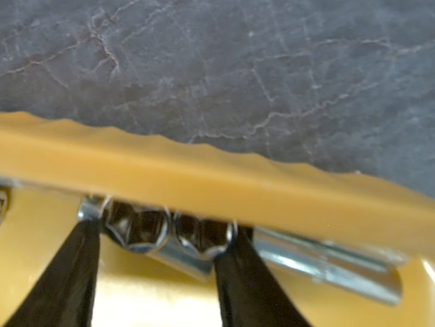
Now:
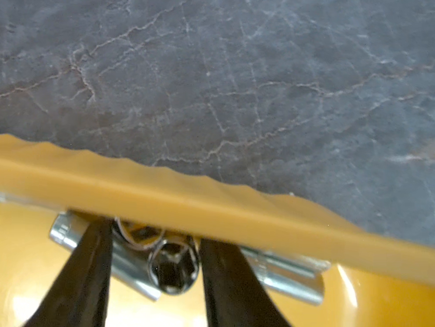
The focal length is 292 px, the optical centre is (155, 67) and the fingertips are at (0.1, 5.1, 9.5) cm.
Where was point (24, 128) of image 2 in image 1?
[42, 106]
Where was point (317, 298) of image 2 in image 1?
[394, 297]
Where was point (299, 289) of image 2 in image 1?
[369, 287]
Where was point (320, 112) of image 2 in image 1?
[393, 73]
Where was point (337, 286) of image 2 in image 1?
[421, 283]
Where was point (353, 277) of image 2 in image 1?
out of view
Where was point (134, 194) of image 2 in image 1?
[170, 171]
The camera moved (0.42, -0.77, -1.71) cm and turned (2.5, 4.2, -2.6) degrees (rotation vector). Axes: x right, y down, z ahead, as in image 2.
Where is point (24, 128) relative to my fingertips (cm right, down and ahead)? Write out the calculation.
Match in image 1: (42, 106)
Lens distortion: small, but non-square pixels can throw off triangulation
Depth ≈ 12.2 cm
Right of the camera ≈ -5.5 cm
Down from the camera ≈ 2.4 cm
Offset = (right, down, depth) − fingertips = (-5.5, 2.4, 12.2) − (0.1, 5.1, 9.5) = (-5.6, -2.7, 2.7) cm
Would closing now pinch that exact spot? no
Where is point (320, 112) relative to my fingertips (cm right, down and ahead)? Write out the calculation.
Match in image 1: (393, 73)
Lens distortion: small
Without the rotation = (393, 73) rotated by (-2.5, -4.2, 2.6) degrees = (359, 95)
Parallax in x = 359 − 320 = 39 px
Pixels from centre = 359 − 155 = 204 px
Depth = (focal length × move right − pixels from centre × move ahead) / parallax = (292 × 0.42 − 204 × (-1.71)) / 39 = (122.64 − (-348.84)) / 39 = 471.48 / 39 = 12.1 cm
Right of the camera ≈ 6.9 cm
Down from the camera ≈ 1.7 cm
Offset = (right, down, depth) − fingertips = (6.9, 1.7, 12.1) − (0.1, 5.1, 9.5) = (6.8, -3.4, 2.6) cm
Would closing now pinch that exact spot? no
